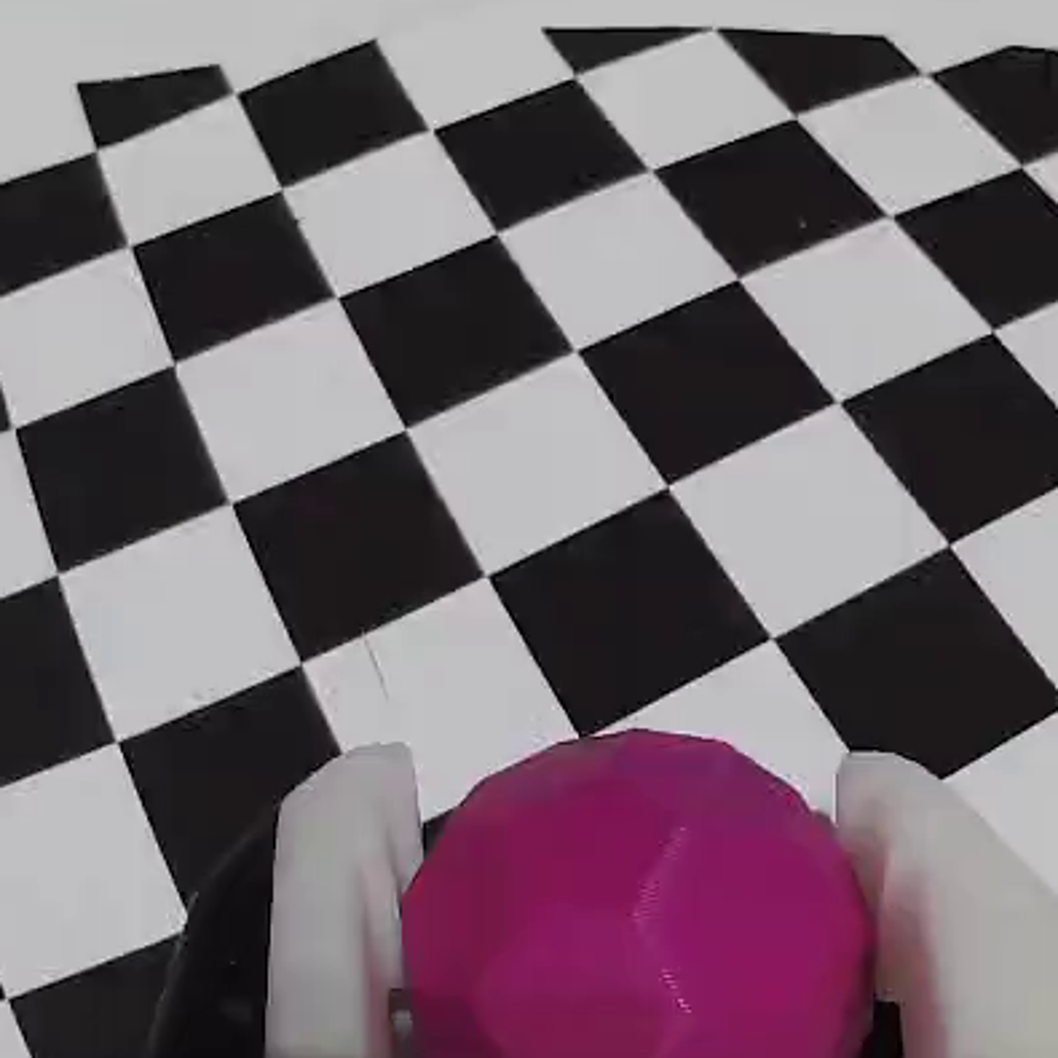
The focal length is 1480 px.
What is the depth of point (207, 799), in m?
0.127
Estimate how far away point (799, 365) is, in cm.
15.4
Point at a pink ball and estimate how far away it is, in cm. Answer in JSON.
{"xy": [641, 957], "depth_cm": 9.0}
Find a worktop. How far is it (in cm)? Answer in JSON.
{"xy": [625, 397], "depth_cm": 15.1}
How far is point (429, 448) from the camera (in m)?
0.148
